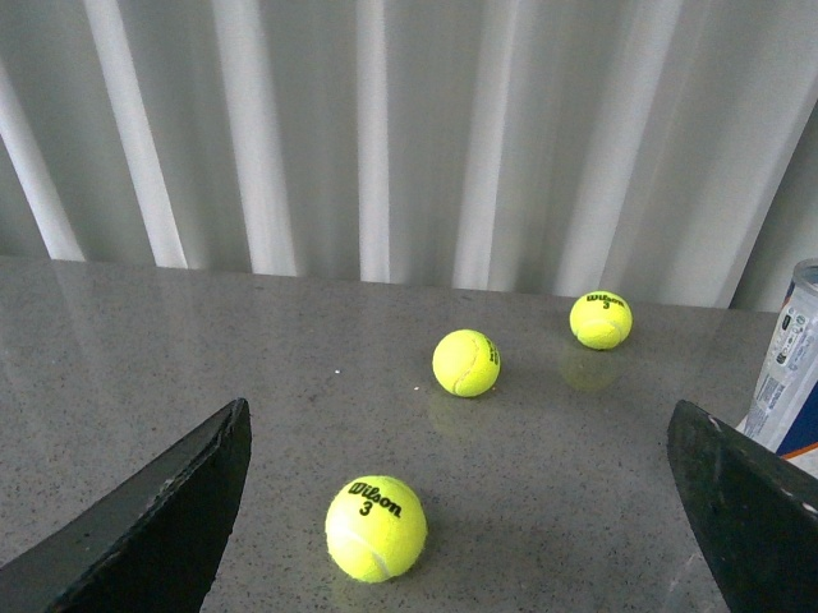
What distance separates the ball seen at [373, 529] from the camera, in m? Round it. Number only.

0.32

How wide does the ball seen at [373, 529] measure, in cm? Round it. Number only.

7

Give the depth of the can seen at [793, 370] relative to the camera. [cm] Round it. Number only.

33

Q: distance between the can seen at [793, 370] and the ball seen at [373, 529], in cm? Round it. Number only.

29

